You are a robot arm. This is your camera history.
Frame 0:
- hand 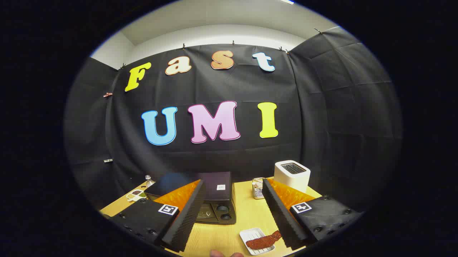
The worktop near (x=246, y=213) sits 14.9 inches from the camera.
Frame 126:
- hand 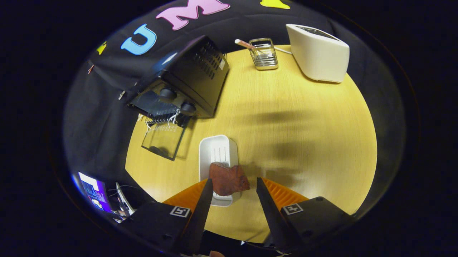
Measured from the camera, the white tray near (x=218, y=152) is 10.3 inches away.
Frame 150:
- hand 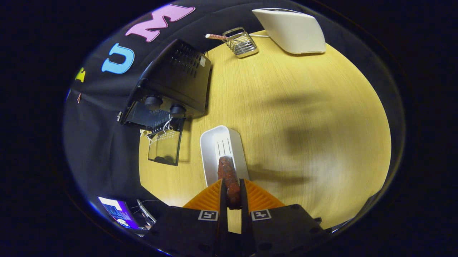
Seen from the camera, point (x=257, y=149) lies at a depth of 8.5 inches.
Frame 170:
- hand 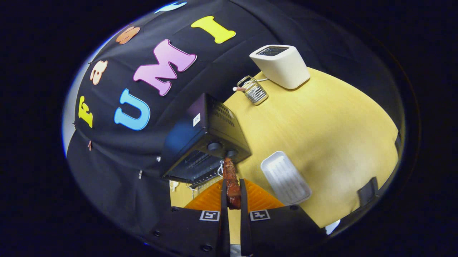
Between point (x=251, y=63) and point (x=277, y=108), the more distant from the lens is point (x=251, y=63).
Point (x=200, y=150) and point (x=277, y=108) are 11.9 inches apart.
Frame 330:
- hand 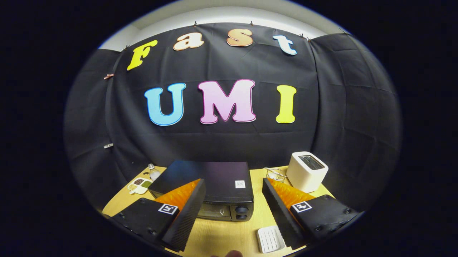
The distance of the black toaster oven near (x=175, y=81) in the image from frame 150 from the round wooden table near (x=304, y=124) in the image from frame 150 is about 10.9 inches.
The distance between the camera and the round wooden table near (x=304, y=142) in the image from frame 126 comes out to 8.2 inches.
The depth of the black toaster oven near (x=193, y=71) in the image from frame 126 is 8.5 inches.
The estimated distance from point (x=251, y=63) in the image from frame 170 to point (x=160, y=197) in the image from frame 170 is 54.5 inches.
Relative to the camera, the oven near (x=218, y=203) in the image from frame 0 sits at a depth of 11.0 inches.
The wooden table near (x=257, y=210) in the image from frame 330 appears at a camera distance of 14.0 inches.
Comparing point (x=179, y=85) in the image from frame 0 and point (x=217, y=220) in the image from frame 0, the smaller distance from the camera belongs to point (x=217, y=220) in the image from frame 0.
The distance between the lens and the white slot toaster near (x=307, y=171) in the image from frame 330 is 14.3 inches.
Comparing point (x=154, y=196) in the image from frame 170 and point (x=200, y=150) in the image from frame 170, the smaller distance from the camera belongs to point (x=200, y=150) in the image from frame 170.
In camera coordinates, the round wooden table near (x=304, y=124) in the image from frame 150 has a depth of 7.2 inches.
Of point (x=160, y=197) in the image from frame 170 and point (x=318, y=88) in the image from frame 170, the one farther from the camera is point (x=160, y=197) in the image from frame 170.
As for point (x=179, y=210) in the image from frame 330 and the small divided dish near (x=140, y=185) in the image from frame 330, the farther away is the small divided dish near (x=140, y=185) in the image from frame 330.
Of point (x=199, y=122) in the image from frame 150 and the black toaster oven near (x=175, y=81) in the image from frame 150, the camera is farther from point (x=199, y=122) in the image from frame 150.
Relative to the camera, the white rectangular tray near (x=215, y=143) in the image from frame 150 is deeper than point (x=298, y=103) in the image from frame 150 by 2.5 inches.
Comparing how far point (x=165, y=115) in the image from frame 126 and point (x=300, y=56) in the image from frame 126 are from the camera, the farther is point (x=165, y=115) in the image from frame 126.
